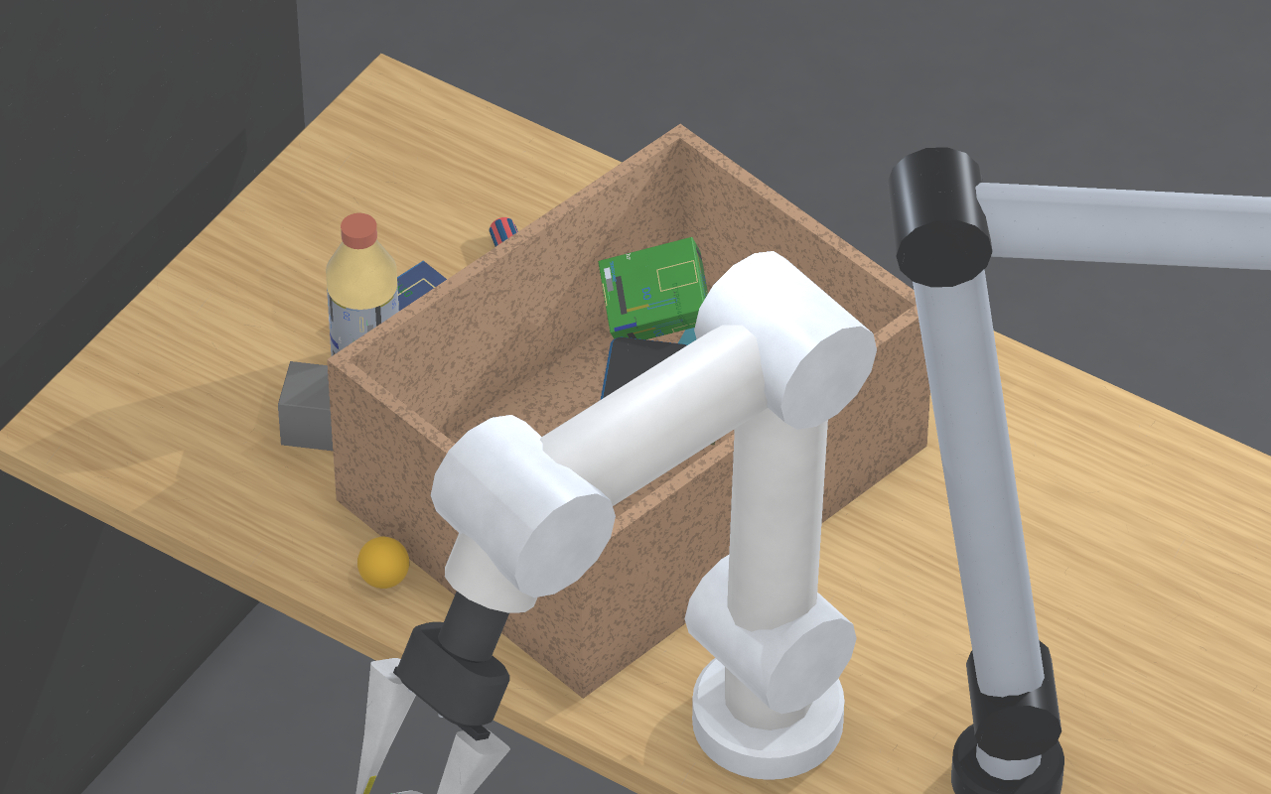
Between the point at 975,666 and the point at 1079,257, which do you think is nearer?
the point at 1079,257

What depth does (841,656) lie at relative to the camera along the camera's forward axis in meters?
3.96

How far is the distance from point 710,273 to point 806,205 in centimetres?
114.0

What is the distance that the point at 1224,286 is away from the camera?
5395 millimetres

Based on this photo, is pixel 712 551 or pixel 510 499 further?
pixel 712 551

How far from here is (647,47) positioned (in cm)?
565.4

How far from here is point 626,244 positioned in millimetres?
4302

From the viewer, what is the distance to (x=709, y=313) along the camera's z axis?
372.1 centimetres

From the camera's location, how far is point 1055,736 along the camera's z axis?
3.91 metres

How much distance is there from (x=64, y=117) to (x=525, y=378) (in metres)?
0.46

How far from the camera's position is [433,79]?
4569 millimetres

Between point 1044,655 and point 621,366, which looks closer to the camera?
point 1044,655

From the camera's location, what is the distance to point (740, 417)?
12.130 feet

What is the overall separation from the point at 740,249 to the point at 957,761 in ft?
1.79

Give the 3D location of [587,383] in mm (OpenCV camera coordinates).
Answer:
(-41, -11, 4305)

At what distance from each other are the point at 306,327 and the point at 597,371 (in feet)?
0.85

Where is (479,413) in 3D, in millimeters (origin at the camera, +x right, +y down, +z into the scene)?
(-133, 14, 4280)

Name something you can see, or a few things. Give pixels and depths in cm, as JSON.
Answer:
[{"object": "box", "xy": [653, 290], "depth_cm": 421.5}]
